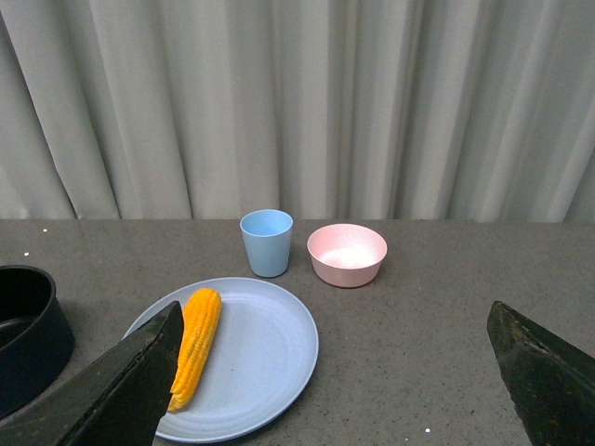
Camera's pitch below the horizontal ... 30 degrees
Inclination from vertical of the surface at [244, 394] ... 89 degrees
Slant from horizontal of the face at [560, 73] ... 87 degrees
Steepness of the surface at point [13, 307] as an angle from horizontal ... 80 degrees
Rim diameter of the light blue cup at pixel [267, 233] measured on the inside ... 7.2 cm
